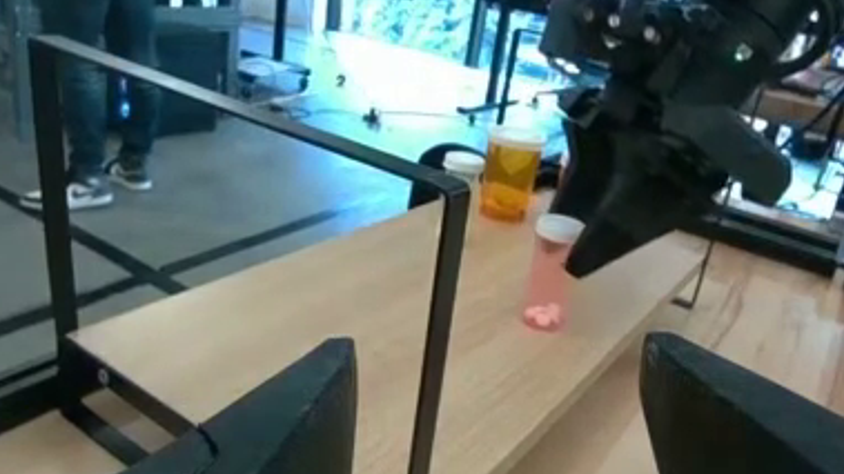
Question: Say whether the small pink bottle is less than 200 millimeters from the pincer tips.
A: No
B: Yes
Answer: A

